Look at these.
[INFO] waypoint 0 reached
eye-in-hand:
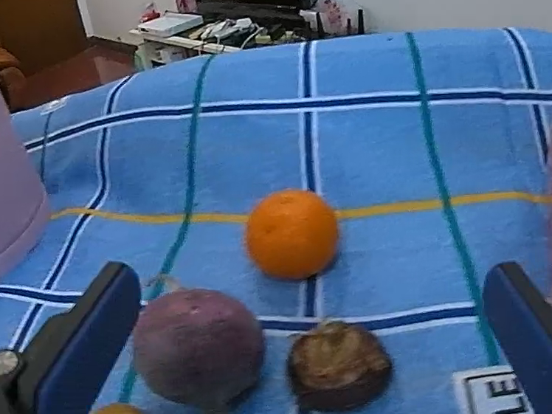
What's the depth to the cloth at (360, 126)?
around 29.0 centimeters
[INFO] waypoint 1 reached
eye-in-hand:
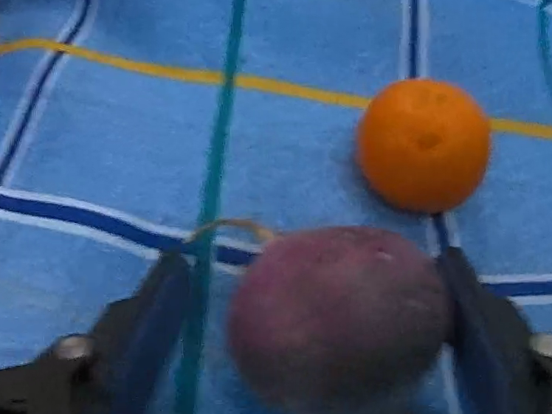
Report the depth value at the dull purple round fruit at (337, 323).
around 8.0 centimeters
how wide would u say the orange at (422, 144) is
around 4.6 centimeters
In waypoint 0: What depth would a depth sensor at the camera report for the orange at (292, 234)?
around 20.9 centimeters
